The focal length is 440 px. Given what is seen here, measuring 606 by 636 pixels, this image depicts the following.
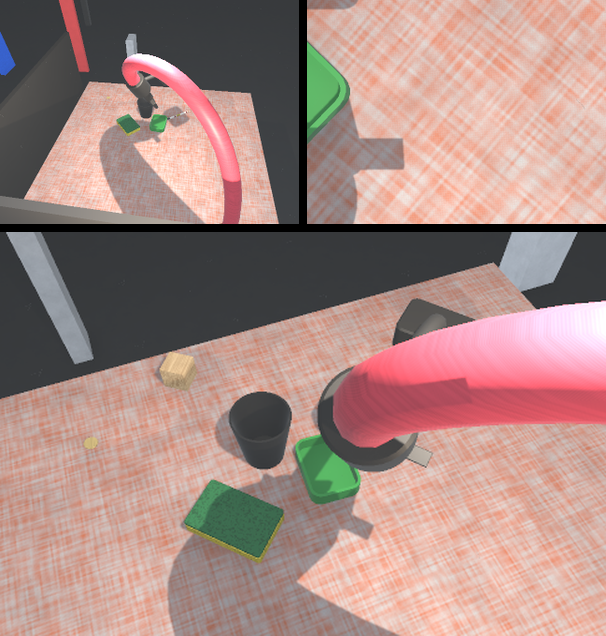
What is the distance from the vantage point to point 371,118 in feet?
1.066

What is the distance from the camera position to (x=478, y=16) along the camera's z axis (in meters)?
0.336

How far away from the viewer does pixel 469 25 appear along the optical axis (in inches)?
13.19

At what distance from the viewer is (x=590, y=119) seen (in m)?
0.343

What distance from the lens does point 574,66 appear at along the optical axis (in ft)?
1.125
